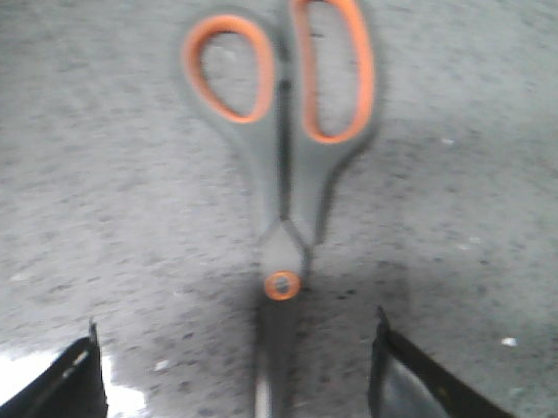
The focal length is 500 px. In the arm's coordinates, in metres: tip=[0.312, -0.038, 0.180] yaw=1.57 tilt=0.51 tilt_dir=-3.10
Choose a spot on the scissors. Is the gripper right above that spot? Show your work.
Scissors: at (290, 160)
Where the gripper would land: (243, 346)
Gap right in the image ≈ 0.020 m
Gap up in the image ≈ 0.069 m
Image right, in the arm's axes = (cos(yaw), sin(yaw)) = (cos(1.57), sin(1.57)) = (0.001, 1.000)
Image up, in the arm's axes = (-sin(yaw), cos(yaw)) = (-1.000, 0.001)
Move = gap right × image right + gap up × image up = 0.020 × (0.001, 1.000) + 0.069 × (-1.000, 0.001) = (-0.069, 0.020) m
New position = tip + move = (0.312, -0.038) + (-0.069, 0.020) = (0.243, -0.018) m
Length of the move = √((-0.069)² + 0.020²) = 0.072 m
Lined up (within 0.02 m)? 0.072 ≥ 0.02, so no
